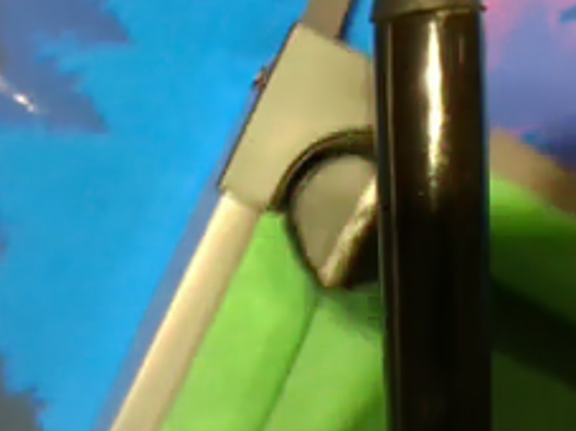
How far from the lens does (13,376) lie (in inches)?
11.76

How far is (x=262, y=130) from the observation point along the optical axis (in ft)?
0.767

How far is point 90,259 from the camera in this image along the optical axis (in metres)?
0.301

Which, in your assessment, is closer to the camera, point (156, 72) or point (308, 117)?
point (308, 117)

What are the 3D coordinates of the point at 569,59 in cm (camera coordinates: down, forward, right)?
(-4.2, 31.7, 7.6)

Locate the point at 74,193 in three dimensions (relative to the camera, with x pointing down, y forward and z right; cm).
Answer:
(-0.6, 30.0, -5.6)

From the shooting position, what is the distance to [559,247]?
0.240 m

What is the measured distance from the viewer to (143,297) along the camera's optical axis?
0.303 metres

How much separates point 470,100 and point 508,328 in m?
0.114

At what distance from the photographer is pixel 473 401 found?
0.157 meters

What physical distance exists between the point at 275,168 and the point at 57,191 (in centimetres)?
8.8

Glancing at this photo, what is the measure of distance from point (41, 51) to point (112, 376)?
8.7 centimetres

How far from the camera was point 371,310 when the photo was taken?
25.4 cm

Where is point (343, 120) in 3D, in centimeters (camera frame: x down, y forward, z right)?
(-1.9, 23.5, 1.1)

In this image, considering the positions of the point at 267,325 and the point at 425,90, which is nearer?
the point at 425,90

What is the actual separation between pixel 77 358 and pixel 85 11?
9.1 cm

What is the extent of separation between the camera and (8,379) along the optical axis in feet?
0.979

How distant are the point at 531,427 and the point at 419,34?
0.134m

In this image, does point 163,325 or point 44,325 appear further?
point 44,325

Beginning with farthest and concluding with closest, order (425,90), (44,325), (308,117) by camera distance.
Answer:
(44,325) > (308,117) > (425,90)

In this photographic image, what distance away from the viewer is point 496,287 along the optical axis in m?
0.251

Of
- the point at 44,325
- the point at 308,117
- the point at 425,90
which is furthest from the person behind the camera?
the point at 44,325

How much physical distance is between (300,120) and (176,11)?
83 millimetres
